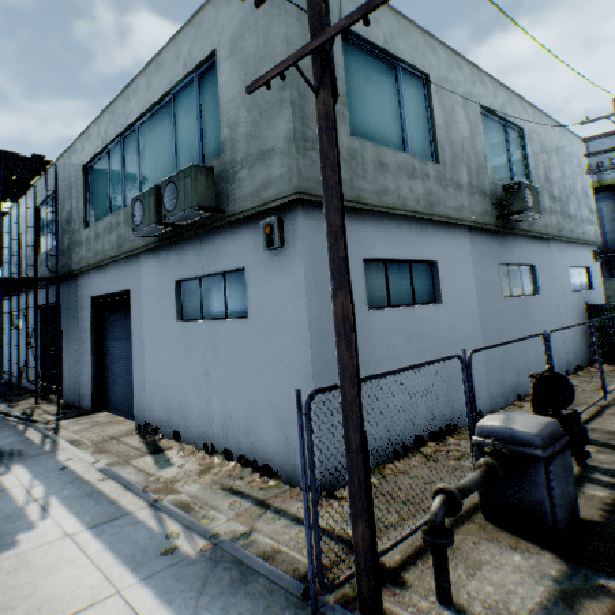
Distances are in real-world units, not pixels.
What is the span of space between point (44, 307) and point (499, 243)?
63.8 ft

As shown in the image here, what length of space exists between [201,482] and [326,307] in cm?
400

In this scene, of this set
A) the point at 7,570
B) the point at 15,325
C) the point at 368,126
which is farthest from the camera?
the point at 15,325

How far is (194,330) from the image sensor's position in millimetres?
10057

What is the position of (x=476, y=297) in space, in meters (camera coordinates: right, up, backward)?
(4.43, 0.34, -12.06)

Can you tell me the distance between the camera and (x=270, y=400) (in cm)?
827

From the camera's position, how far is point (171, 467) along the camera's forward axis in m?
9.25

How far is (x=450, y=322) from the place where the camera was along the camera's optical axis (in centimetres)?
1095

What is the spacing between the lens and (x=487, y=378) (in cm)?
1211

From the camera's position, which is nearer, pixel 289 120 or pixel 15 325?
pixel 289 120

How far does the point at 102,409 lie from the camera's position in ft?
49.5

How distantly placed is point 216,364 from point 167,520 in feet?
10.7

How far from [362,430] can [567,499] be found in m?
3.30

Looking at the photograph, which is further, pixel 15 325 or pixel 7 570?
pixel 15 325

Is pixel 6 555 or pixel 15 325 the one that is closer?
pixel 6 555

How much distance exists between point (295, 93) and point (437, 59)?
6.07 m

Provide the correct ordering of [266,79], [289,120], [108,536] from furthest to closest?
[289,120] > [108,536] > [266,79]

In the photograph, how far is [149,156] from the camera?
453 inches

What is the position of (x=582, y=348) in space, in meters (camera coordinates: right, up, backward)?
(10.55, -1.42, -18.20)

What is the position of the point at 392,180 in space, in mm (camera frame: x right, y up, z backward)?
(1792, 2766, -9303)

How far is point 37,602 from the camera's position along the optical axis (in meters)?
5.10

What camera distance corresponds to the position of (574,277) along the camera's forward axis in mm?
18980

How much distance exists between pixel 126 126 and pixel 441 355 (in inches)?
421
